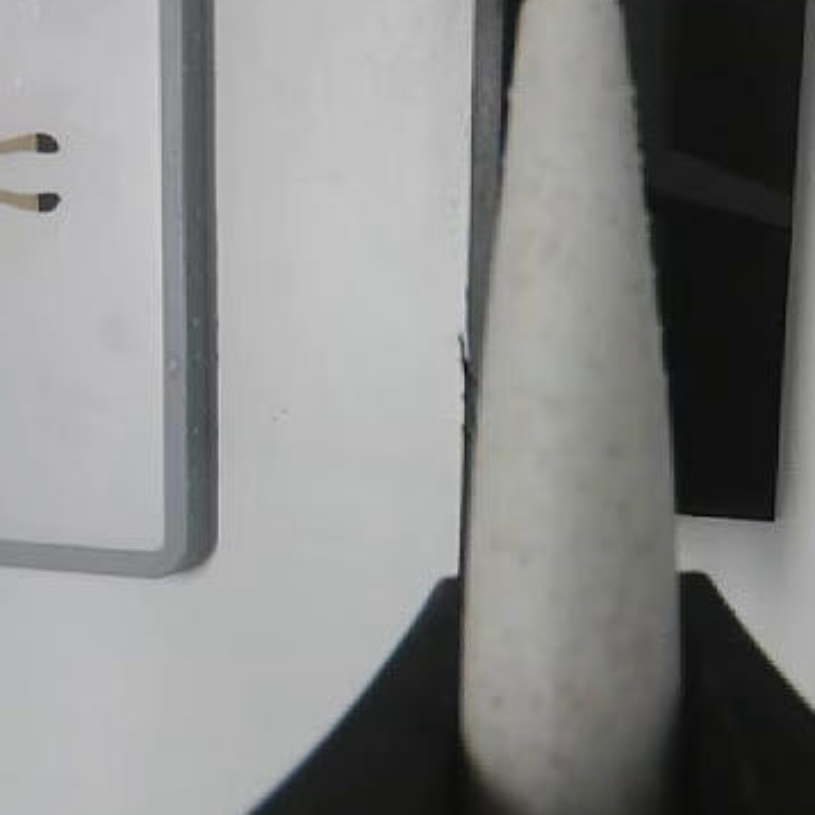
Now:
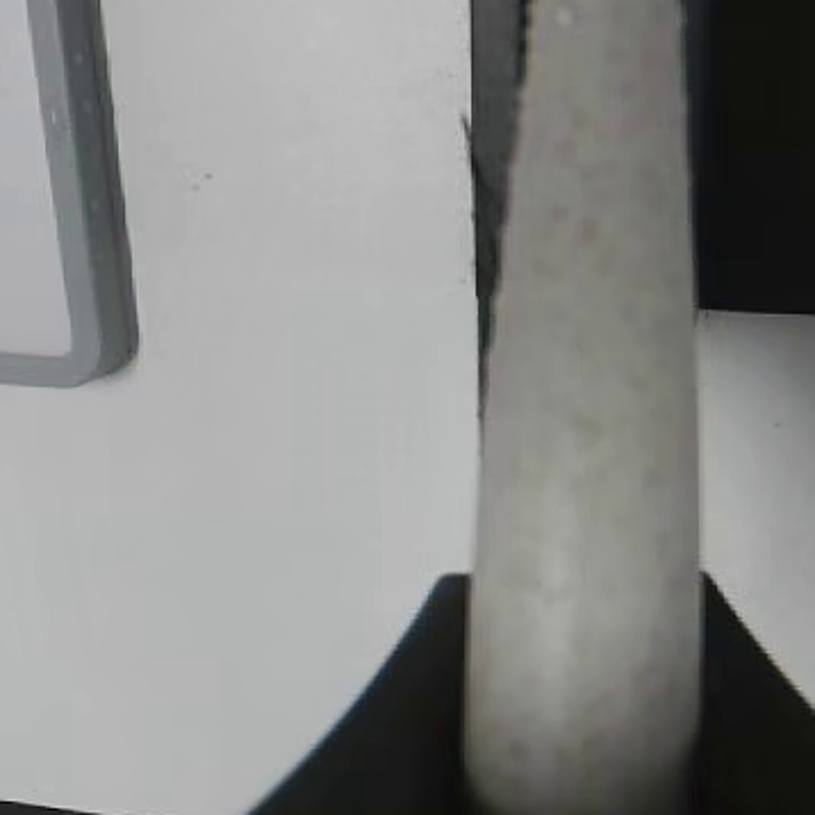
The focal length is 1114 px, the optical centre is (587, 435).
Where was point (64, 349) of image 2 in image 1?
[157, 545]
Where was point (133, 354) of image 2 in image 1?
[211, 551]
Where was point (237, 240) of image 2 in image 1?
[303, 458]
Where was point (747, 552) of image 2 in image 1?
hidden
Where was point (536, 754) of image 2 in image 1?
moved
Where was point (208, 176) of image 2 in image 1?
[285, 409]
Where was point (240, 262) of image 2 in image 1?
[303, 476]
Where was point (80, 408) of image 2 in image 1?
[163, 598]
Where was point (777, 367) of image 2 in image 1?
[732, 557]
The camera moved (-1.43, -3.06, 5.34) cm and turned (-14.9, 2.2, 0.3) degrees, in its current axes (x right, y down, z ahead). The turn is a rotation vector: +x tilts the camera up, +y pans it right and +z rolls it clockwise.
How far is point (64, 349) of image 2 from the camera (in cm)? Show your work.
In image 1: (157, 545)
Lens distortion: small
With the camera's turn undone = (157, 545) rotated by (14.9, -2.2, -0.3) degrees = (103, 255)
Parallax in y = 255 - 349 = -94 px
Pixels from centre = 255 - 435 = -180 px
Depth = (focal length * move down - pixels from centre * move ahead) / parallax = (1114 * (-3.06) - (-180) * 5.34) / (-94) = (-3408.84 - (-961.2)) / (-94) = -2447.64 / (-94) = 26.0 cm
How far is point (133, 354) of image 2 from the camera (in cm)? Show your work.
In image 1: (211, 551)
Lens distortion: small
With the camera's turn undone = (211, 551) rotated by (14.9, -2.2, -0.3) degrees = (160, 261)
Parallax in y = 261 - 354 = -93 px
Pixels from centre = 261 - 435 = -174 px
Depth = (focal length * move down - pixels from centre * move ahead) / parallax = (1114 * (-3.06) - (-174) * 5.34) / (-93) = (-3408.84 - (-929.16)) / (-93) = -2479.68 / (-93) = 26.7 cm
